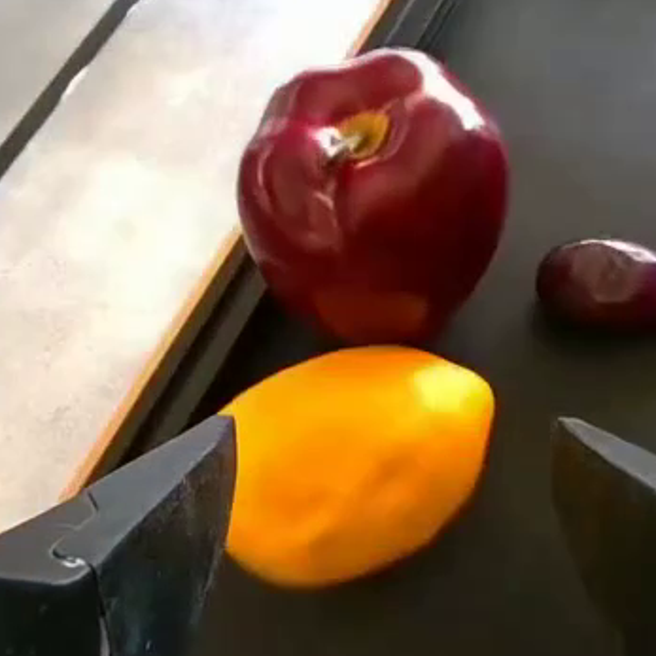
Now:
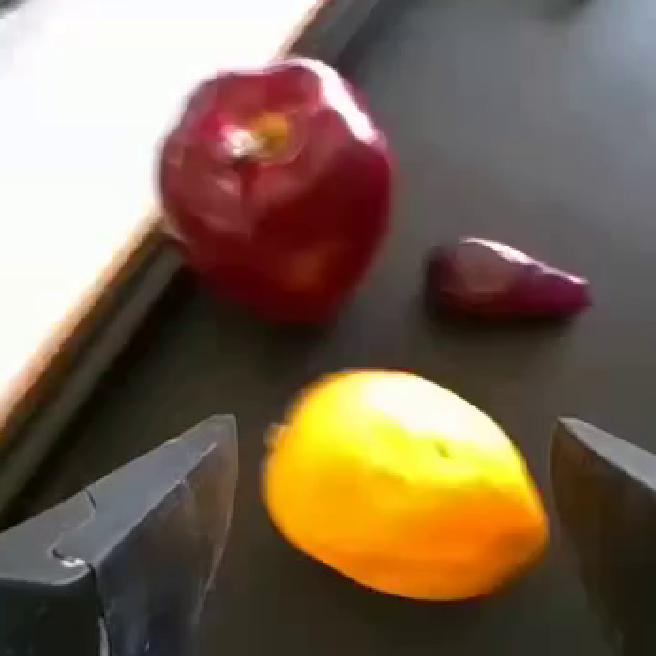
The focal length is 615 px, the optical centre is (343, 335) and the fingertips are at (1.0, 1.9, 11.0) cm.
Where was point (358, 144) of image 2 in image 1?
[467, 136]
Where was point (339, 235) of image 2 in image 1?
[444, 238]
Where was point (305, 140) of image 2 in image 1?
[404, 135]
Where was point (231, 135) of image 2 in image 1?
[319, 136]
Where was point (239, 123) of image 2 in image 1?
[327, 124]
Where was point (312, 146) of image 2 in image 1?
[414, 140]
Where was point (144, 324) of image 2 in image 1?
[230, 355]
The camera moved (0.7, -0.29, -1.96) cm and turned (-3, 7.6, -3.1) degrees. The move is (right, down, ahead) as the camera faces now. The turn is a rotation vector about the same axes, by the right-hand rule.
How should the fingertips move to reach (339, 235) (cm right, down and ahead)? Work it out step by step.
In image 1: (444, 238)
Lens distortion: small
Corrected for the turn = (444, 238) rotated by (3, -7.6, 3.1) degrees = (368, 210)
Shift in x = 368 - 339 = 29 px
Pixels from centre = 368 - 343 = 25 px
Depth = (focal length * move right - pixels from centre * move ahead) / shift = (615 * 0.7 - 25 * (-1.96)) / 29 = (430.5 - (-49)) / 29 = 479.5 / 29 = 16.5 cm
Right of the camera = (x - centre x) * depth / focal length = (339 - 343) * 16.5 / 615 = -0.1 cm
Down from the camera = (y - centre y) * depth / focal length = (235 - 335) * 16.5 / 615 = -2.7 cm
Offset = (right, down, depth) - fingertips = (-0.1, -2.7, 16.5) - (1.0, 1.9, 11.0) = (-1.1, -4.6, 5.5) cm
Between the fingers? no
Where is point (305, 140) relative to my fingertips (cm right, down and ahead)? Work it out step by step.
In image 1: (404, 135)
Lens distortion: small
Corrected for the turn = (404, 135) rotated by (3, -7.6, 3.1) degrees = (334, 101)
Shift in y = 101 - 140 = -39 px
Pixels from centre = 101 - 335 = -234 px
Depth = (focal length * move down - pixels from centre * move ahead) / shift = (615 * (-0.29) - (-234) * (-1.96)) / (-39) = (-178.35 - 458.64) / (-39) = -636.99 / (-39) = 16.3 cm
Right of the camera = (x - centre x) * depth / focal length = (305 - 343) * 16.3 / 615 = -1.0 cm
Down from the camera = (y - centre y) * depth / focal length = (140 - 335) * 16.3 / 615 = -5.2 cm
Offset = (right, down, depth) - fingertips = (-1.0, -5.2, 16.3) - (1.0, 1.9, 11.0) = (-2.0, -7.1, 5.3) cm
Between the fingers? no
